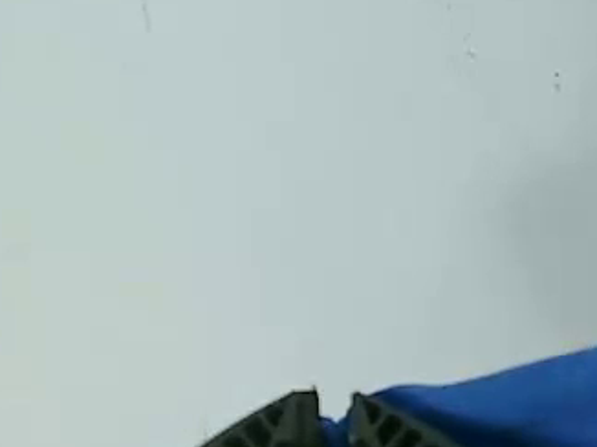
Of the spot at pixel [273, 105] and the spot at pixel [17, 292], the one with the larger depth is the spot at pixel [17, 292].
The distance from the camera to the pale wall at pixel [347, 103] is 10.4 in.
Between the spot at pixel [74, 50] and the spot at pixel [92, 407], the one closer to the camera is the spot at pixel [74, 50].
